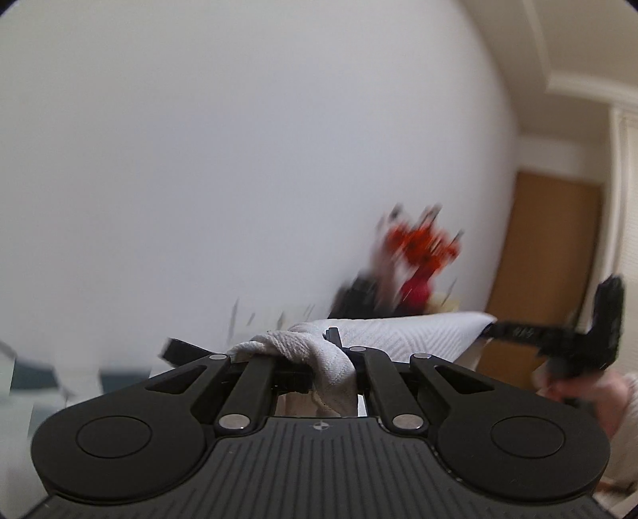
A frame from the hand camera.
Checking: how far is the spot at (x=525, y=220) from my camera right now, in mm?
1761
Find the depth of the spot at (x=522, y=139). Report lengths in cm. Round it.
177
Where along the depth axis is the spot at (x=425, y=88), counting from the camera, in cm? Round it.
84
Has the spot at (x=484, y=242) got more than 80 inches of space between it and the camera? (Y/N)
N
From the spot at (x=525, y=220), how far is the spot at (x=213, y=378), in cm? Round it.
228
